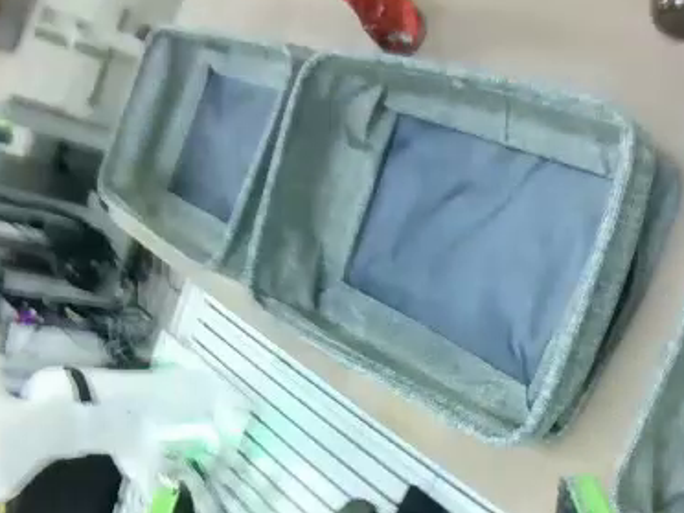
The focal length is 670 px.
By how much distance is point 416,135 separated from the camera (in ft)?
1.858

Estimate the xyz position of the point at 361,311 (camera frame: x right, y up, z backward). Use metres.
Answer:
(0.017, -0.047, -0.572)

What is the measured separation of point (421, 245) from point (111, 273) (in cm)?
183.9

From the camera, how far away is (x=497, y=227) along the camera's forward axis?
0.503 meters

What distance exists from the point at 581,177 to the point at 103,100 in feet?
7.227

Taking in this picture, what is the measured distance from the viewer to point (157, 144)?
807mm

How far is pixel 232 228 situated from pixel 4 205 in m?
1.557

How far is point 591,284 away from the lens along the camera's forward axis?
0.360 m

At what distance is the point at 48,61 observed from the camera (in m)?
2.176

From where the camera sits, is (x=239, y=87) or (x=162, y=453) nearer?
(x=239, y=87)

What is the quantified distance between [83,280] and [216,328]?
1431mm

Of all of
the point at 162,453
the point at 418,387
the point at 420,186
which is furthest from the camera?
the point at 162,453

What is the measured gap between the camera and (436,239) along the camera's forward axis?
537 mm

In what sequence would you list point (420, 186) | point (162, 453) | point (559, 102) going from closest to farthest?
1. point (559, 102)
2. point (420, 186)
3. point (162, 453)

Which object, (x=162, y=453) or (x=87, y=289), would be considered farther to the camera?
(x=87, y=289)

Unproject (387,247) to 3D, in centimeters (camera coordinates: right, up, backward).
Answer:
(3.8, 0.8, -56.9)

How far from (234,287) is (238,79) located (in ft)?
0.800

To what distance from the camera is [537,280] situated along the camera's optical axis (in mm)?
472

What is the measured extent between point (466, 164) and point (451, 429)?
212 mm

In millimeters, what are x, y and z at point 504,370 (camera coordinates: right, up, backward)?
(120, -83, -477)

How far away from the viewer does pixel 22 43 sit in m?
1.747

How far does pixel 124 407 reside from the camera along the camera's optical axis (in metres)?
0.815

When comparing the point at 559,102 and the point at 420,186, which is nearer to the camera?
the point at 559,102
